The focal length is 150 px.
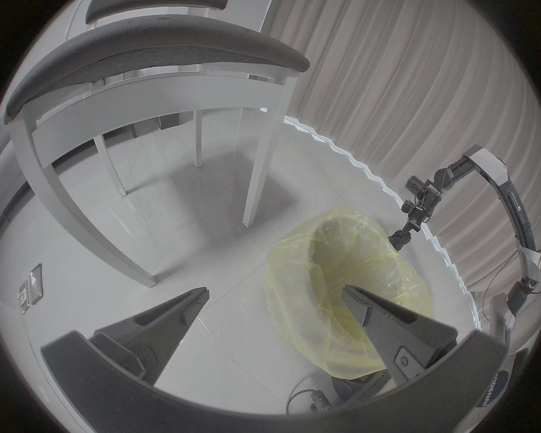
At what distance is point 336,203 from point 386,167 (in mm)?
808

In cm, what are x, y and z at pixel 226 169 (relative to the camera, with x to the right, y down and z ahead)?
(-19.8, -21.3, 62.1)

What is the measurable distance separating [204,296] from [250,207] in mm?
323

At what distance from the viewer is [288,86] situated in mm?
178

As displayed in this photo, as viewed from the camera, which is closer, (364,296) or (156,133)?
(364,296)

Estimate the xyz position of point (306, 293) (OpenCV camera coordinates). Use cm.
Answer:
(4.1, 8.8, 15.4)

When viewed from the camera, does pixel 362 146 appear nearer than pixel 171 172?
No

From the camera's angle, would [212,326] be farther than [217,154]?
No

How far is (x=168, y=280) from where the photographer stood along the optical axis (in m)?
0.309

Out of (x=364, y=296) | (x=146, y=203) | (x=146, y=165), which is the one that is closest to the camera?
(x=364, y=296)

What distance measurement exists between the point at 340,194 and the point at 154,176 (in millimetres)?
906

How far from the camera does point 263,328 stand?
1.005 ft

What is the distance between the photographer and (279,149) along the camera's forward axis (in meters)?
0.893

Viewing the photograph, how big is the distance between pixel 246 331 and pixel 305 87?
71.53 inches

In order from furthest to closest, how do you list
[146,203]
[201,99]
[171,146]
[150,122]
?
[150,122] > [171,146] > [146,203] > [201,99]

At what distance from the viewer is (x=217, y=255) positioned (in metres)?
0.389

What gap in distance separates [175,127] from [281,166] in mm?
761

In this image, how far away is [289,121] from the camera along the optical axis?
140.7cm

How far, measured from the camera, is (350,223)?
0.255 metres

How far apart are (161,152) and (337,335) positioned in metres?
0.894

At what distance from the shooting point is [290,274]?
168mm

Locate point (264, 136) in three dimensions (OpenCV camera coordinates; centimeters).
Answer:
(-1.2, -15.2, 25.3)

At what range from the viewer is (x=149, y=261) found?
317mm
